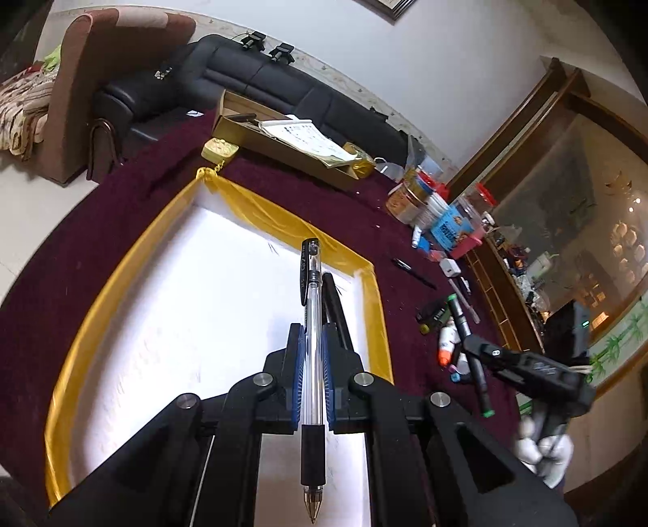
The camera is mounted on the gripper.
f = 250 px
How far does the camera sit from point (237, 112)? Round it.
It's about 46 centimeters away.
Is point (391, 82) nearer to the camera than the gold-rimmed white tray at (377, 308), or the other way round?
The gold-rimmed white tray at (377, 308) is nearer the lens.
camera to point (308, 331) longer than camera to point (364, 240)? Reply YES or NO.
NO
